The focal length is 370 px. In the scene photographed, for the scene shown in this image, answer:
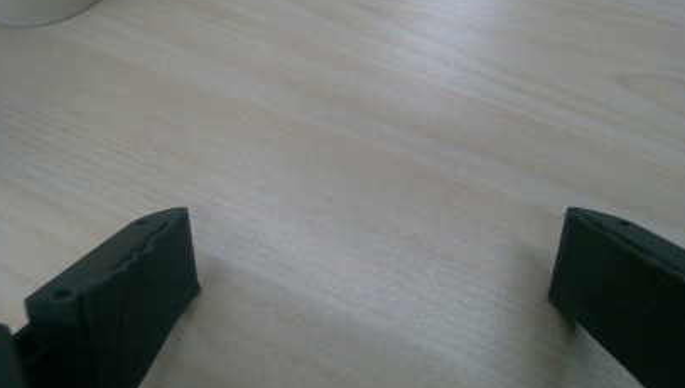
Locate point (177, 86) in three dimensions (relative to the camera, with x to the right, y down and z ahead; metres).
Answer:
(-0.061, -0.040, 0.134)

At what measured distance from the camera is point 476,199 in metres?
0.11

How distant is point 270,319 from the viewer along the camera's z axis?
0.10m

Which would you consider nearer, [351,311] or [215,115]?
[351,311]

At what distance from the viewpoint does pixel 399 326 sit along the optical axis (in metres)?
0.10

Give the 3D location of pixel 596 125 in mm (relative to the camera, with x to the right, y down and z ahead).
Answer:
(88, -24, 126)

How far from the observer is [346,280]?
0.10 m

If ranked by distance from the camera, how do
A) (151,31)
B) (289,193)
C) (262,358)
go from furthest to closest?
(151,31), (289,193), (262,358)

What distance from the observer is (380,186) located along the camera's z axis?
0.12 metres

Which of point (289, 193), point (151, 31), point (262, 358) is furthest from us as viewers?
point (151, 31)

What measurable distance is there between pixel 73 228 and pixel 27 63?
0.263 feet

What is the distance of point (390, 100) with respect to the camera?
0.13 metres

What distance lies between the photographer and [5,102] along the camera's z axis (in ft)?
0.43

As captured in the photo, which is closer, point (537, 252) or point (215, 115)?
point (537, 252)

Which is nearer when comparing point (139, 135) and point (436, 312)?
point (436, 312)

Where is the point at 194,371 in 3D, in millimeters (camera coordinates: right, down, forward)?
(-37, 45, 91)

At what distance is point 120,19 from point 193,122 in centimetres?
6.7

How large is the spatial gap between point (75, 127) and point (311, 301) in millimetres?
103

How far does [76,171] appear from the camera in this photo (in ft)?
0.39

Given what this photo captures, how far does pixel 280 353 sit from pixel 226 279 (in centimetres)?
2.5

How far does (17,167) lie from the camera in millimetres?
119

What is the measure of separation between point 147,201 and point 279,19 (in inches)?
3.56

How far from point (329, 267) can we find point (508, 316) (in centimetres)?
5.0
